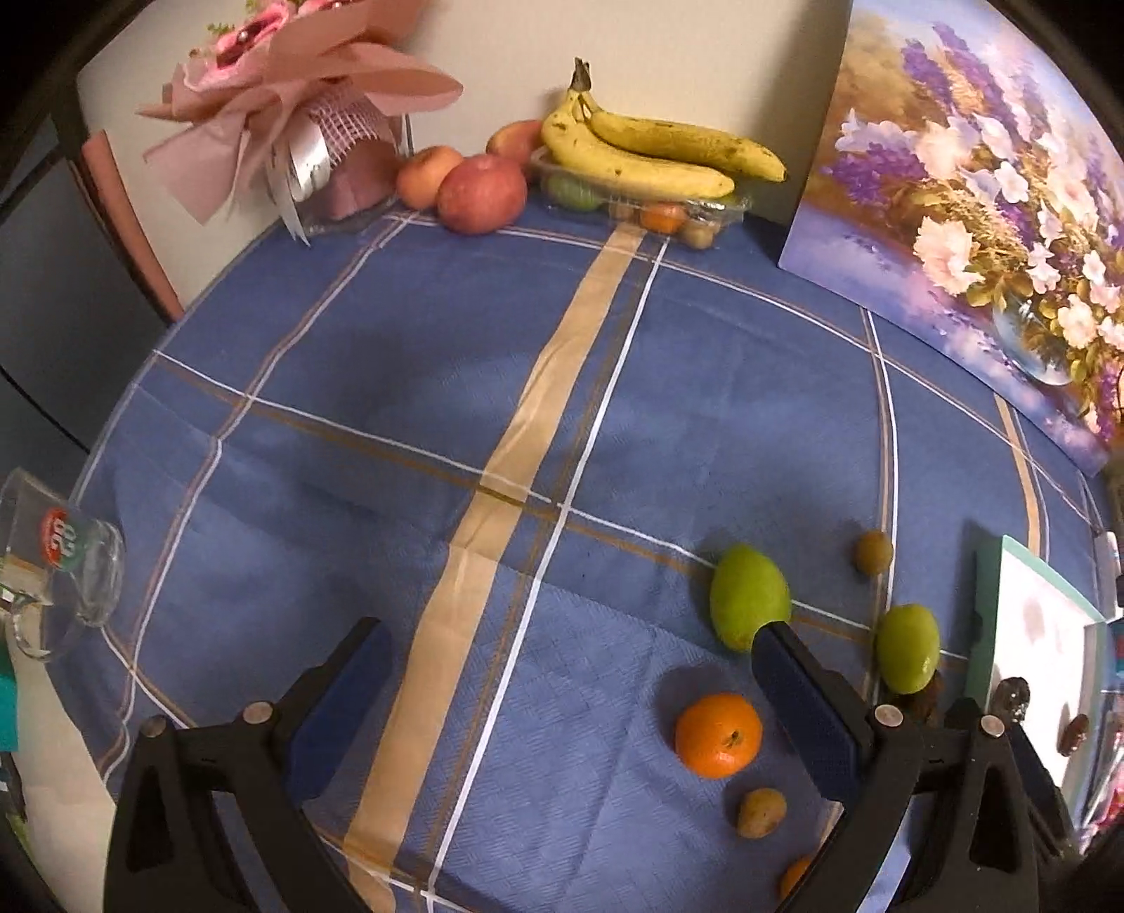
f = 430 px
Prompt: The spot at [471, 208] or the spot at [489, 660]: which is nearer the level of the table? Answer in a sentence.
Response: The spot at [489, 660] is lower.

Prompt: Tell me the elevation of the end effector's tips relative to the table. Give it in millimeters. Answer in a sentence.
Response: The drop is 66 mm.

